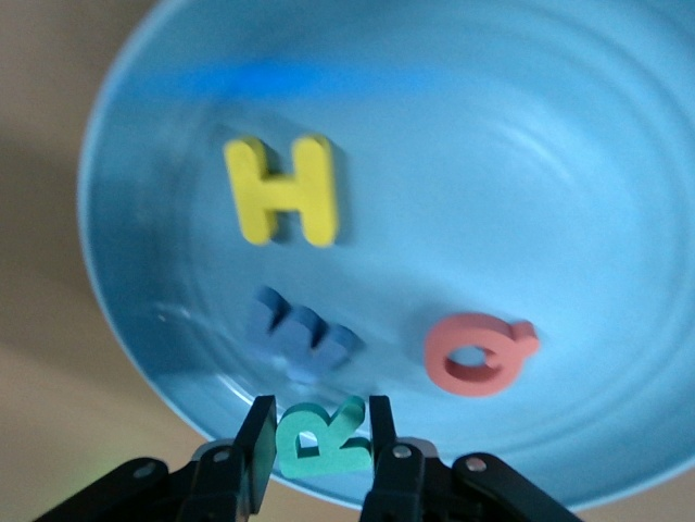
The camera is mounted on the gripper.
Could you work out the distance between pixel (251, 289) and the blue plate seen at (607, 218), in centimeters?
11.2 centimeters
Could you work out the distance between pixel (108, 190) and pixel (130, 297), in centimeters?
4.0 centimeters
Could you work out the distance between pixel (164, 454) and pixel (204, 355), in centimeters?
9.5 centimeters
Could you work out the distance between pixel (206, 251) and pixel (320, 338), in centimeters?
5.0 centimeters
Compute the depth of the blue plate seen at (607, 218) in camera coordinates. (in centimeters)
11.3 centimeters
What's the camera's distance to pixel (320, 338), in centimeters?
15.1 centimeters
